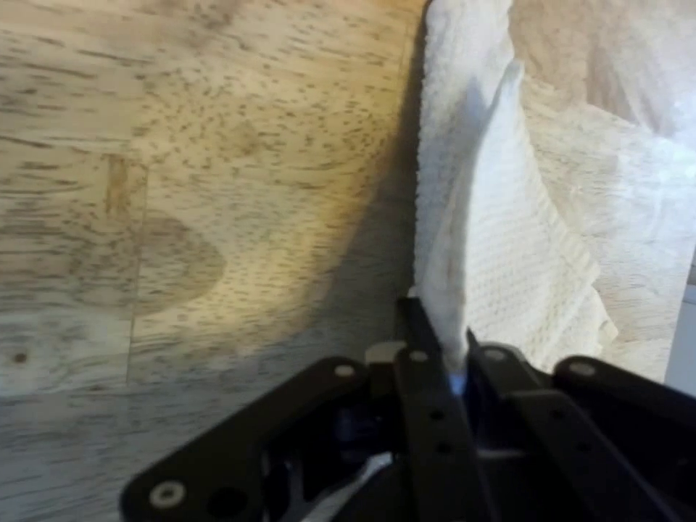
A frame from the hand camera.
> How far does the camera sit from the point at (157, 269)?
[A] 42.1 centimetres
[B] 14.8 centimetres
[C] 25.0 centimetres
B
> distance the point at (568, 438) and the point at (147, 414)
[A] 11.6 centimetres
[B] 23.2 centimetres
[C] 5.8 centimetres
A
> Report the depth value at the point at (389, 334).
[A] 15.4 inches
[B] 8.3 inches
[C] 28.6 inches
B
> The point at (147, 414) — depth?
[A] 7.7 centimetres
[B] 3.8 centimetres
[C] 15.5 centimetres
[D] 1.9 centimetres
C
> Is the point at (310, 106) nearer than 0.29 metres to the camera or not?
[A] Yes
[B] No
A
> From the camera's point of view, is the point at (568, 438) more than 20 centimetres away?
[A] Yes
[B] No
B
